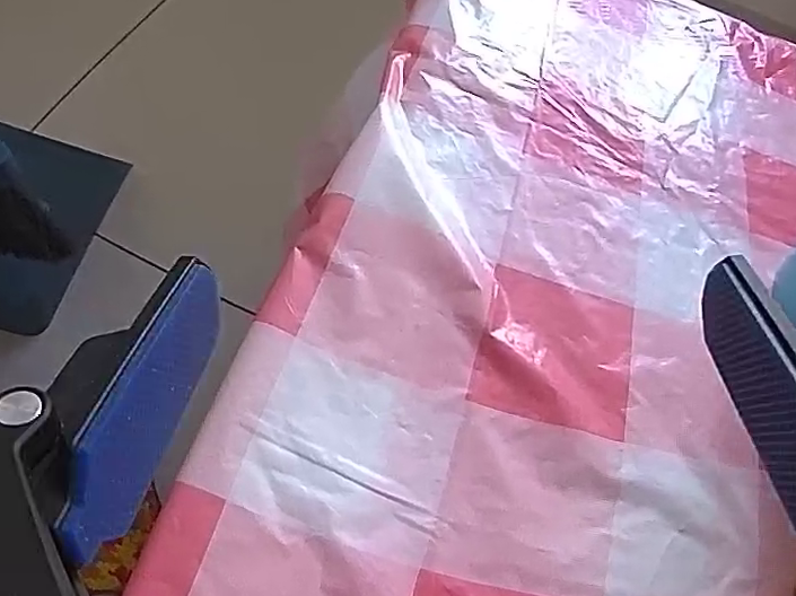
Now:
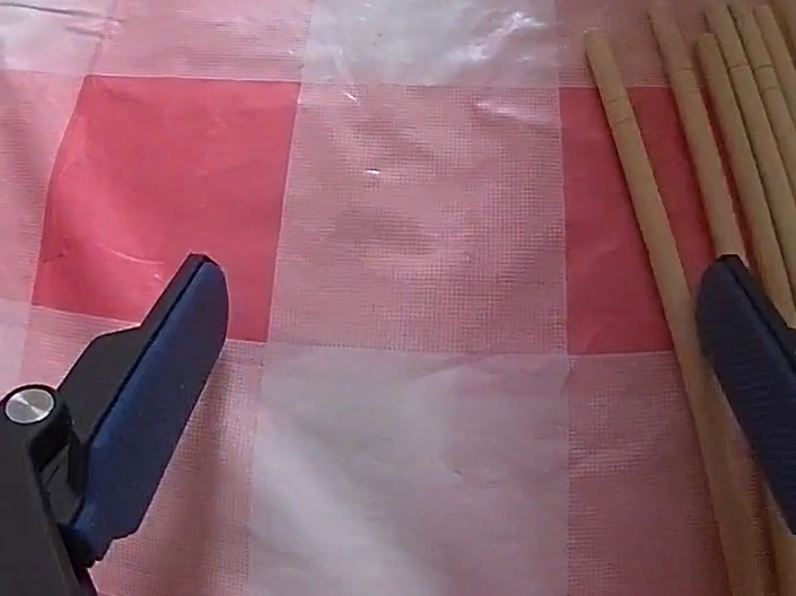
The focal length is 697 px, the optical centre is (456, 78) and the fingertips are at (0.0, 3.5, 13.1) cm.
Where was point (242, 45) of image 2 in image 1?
[561, 572]
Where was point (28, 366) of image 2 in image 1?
out of view
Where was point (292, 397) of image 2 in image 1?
out of view
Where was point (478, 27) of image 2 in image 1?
[714, 575]
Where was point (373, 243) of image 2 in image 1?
out of view
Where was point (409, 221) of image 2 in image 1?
out of view
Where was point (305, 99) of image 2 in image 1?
out of view
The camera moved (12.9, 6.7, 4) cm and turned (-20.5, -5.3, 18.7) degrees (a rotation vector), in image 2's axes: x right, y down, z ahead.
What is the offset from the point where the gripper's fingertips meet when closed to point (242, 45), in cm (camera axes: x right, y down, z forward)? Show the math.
In image 1: (561, 572)
Lens distortion: too large to triangulate
Estimated depth ≈ 15.5 cm
Right of the camera ≈ -4.9 cm
Down from the camera ≈ -0.8 cm
From the fingertips = (right, down, depth) - fingertips = (-4.9, -0.8, 15.5) - (0.0, 3.5, 13.1) = (-4.9, -4.3, 2.4) cm
Would closing now pinch that exact spot? no
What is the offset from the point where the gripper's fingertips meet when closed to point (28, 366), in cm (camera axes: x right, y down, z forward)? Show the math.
In image 1: out of view, so can't triangulate
Estimated depth ≈ 11.5 cm
Right of the camera ≈ -8.8 cm
Down from the camera ≈ 5.9 cm
From the fingertips = (right, down, depth) - fingertips = (-8.8, 5.9, 11.5) - (0.0, 3.5, 13.1) = (-8.8, 2.4, -1.6) cm
Would closing now pinch that exact spot? no
